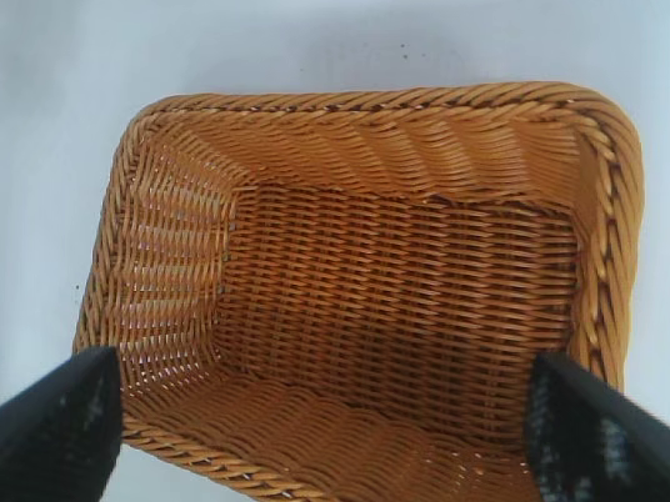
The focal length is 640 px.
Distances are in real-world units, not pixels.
Question: How far would I have to move to get from point (465,408) to point (358,209) in a straight line? Reply in plain English.
Answer: As the crow flies, point (465,408) to point (358,209) is 12.5 centimeters.

Question: between point (293,220) and point (505,425) which is further from camera
Reply in plain English.
Answer: Comparing point (293,220) with point (505,425), the object at greater depth is point (293,220).

Question: Need to know if point (80,420) is further from the camera than point (648,385). Yes or no?
Answer: No

Question: I want to know how far point (358,209) is from the camera. Reply in plain English.
Answer: The range from the camera to point (358,209) is 37.1 centimeters.

